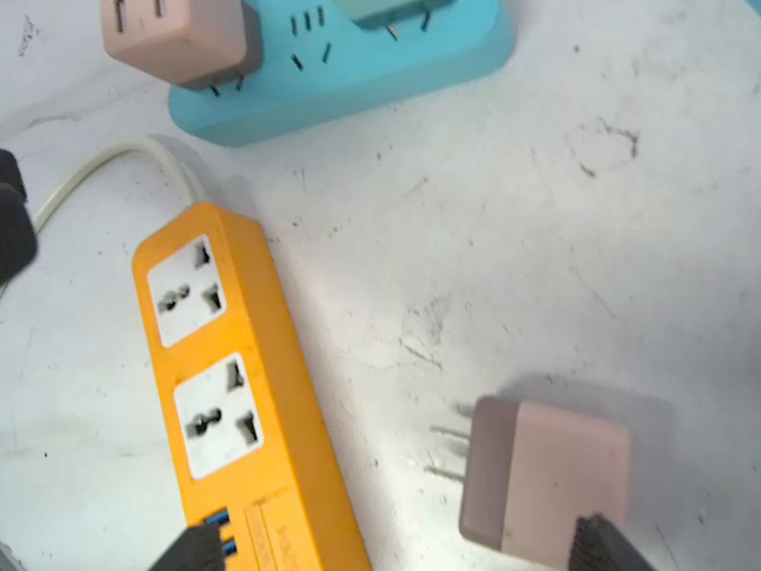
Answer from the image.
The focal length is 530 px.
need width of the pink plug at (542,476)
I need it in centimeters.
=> 4.6 cm
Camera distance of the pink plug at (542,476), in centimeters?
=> 15.2 cm
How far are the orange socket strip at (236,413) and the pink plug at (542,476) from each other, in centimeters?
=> 10.8 cm
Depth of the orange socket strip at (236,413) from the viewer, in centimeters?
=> 19.1 cm
